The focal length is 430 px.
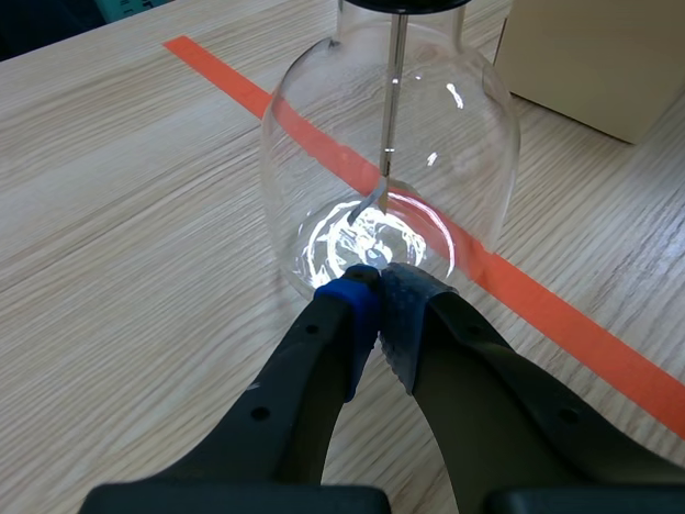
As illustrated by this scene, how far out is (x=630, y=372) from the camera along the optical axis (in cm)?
16.3

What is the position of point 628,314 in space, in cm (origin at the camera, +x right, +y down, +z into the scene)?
(12.0, 2.4, 17.8)

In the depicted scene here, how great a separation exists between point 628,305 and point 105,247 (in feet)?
0.785

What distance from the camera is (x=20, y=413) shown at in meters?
0.161

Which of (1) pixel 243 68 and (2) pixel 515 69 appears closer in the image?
(2) pixel 515 69

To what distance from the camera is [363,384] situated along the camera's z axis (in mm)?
164

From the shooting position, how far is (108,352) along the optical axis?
175mm

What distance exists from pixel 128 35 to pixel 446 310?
357 millimetres

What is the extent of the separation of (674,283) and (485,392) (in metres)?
0.162

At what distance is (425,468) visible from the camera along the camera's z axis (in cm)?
14.6

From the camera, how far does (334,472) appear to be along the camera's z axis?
0.478ft

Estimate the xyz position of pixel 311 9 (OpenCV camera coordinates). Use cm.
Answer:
(-2.6, -20.3, 35.6)

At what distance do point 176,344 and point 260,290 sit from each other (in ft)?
0.135

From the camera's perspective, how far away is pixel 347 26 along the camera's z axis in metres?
0.112

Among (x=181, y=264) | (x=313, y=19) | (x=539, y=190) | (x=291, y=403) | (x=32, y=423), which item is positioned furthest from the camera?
(x=313, y=19)

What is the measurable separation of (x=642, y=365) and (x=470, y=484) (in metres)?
0.120

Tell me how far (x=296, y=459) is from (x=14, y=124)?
307 mm

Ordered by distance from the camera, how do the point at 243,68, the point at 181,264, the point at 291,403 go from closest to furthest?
1. the point at 291,403
2. the point at 181,264
3. the point at 243,68

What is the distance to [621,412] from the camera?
154 millimetres

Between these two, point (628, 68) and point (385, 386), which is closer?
point (385, 386)

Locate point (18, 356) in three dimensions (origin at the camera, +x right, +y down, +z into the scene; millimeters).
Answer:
(-133, 41, 175)

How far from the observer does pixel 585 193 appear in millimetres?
221
